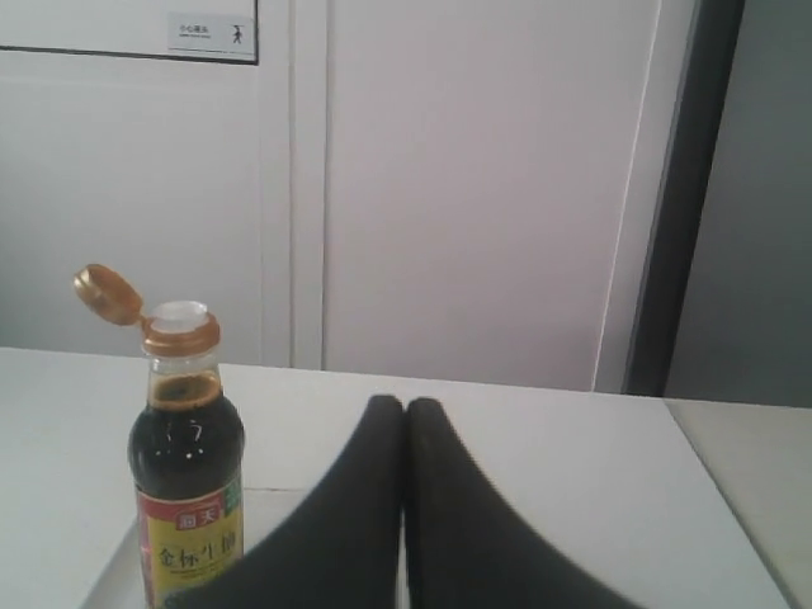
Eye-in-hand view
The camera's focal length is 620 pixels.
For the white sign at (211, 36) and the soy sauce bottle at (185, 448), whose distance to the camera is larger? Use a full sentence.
Comparing how far the white sign at (211, 36) and the soy sauce bottle at (185, 448) are from the camera, the farther is the white sign.
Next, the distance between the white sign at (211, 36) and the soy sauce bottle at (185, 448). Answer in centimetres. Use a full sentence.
distance from the white sign at (211, 36) to the soy sauce bottle at (185, 448) is roughly 97.7 cm
